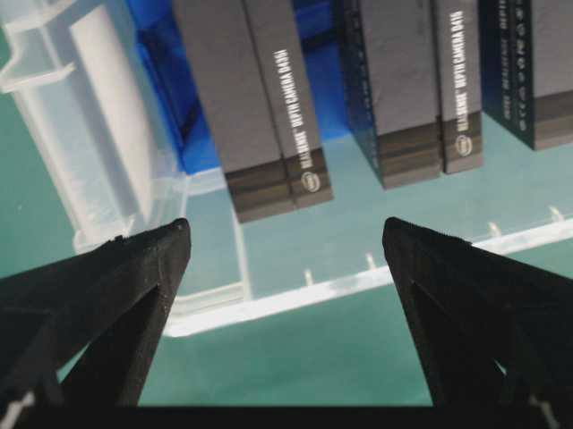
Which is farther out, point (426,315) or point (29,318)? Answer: Point (426,315)
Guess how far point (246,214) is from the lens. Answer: 29.6 cm
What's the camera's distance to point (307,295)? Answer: 26.4 cm
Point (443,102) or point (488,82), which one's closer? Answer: Point (443,102)
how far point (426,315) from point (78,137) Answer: 15.2 cm
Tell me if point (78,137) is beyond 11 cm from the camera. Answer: Yes
